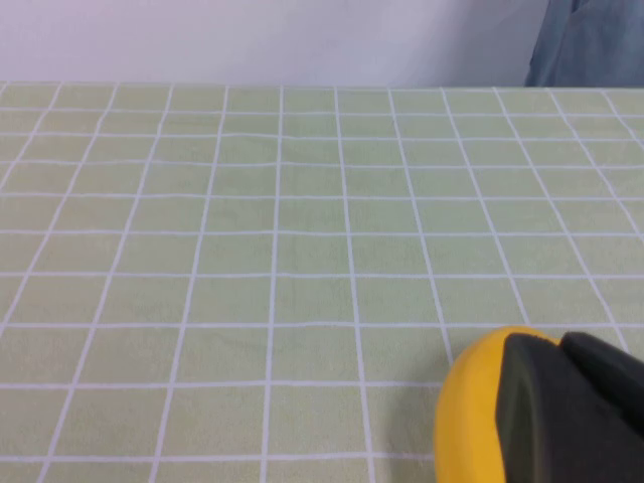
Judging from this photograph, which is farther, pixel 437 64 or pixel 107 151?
pixel 437 64

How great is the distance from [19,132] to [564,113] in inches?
17.75

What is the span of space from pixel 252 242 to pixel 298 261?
35mm

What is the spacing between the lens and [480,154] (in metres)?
0.481

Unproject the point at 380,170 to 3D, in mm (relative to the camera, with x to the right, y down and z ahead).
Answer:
(47, -64, 461)

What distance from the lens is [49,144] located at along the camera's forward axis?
1.558 ft

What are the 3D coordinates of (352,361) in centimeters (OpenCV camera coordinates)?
(1.8, 5.7, 32.8)

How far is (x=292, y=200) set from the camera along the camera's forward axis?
43.1 cm

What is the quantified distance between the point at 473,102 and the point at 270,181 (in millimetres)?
213

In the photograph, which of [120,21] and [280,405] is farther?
[120,21]

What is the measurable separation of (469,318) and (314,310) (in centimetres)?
8.9

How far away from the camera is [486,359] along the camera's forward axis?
0.283m

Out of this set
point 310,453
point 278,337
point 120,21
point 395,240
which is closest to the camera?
point 310,453

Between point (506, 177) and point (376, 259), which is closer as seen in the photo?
point (376, 259)

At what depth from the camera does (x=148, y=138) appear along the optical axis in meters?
0.485

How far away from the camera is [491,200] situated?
436mm

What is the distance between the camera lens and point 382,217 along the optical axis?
419 mm

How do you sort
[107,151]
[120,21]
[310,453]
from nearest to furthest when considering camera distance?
[310,453], [107,151], [120,21]

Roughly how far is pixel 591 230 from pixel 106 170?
1.129 feet

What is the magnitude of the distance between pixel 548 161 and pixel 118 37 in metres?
0.449

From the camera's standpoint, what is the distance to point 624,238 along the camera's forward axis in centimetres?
40.6

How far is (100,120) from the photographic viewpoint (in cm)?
50.3

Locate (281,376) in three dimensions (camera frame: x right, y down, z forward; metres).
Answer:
(-0.019, 0.064, 0.319)
